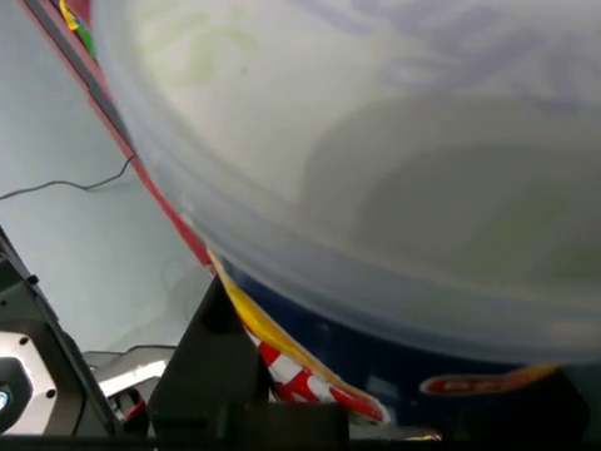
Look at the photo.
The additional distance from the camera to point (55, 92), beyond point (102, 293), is 0.31 metres.
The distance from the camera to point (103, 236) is 1.26 metres.
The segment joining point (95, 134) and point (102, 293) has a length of 0.56 metres.
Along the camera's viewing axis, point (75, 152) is 1.38 metres out.
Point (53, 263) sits 1.25 metres from the camera.
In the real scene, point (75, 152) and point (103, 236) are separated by 0.34 metres, point to point.
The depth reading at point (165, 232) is 1.24 metres.
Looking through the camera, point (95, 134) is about 1.40 metres away.
